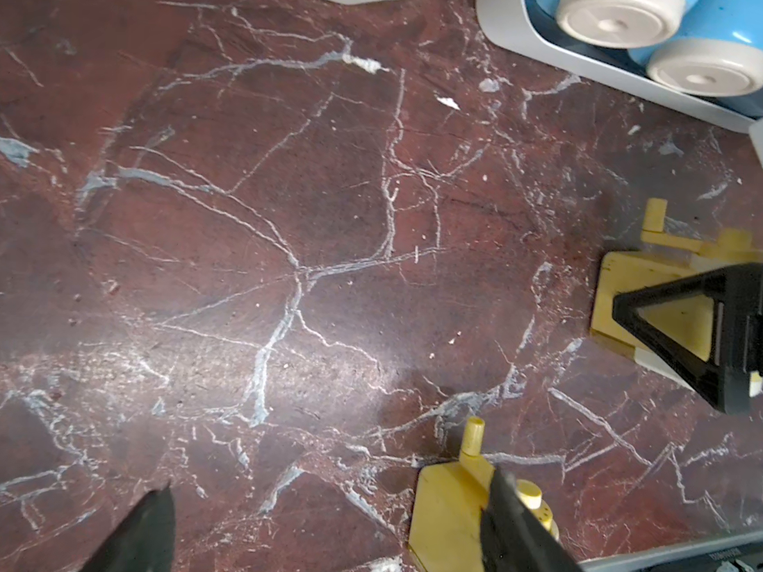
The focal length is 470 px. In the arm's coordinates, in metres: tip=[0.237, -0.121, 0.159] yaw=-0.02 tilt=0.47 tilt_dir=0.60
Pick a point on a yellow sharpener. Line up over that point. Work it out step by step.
Yellow sharpener: pixel (454, 484)
Going straight down, the gripper lands at: (211, 295)
Error right in the image: about 0.128 m
Error up in the image: about -0.115 m
Image right, in the arm's axes = (cos(yaw), sin(yaw)) = (cos(-0.02), sin(-0.02)) = (1.000, -0.020)
Image up, in the arm's axes = (-sin(yaw), cos(yaw)) = (0.020, 1.000)
Move = error right * image right + error up * image up = 0.128 * (1.000, -0.020) + (-0.115) * (0.020, 1.000) = (0.126, -0.118) m
Target = tip + move = (0.237, -0.121) + (0.126, -0.118) = (0.363, -0.239) m
Length of the move = sqrt(0.126^2 + (-0.118)^2) = 0.173 m
Already lined up (within 0.02 m)? 0.173 >= 0.02, so no
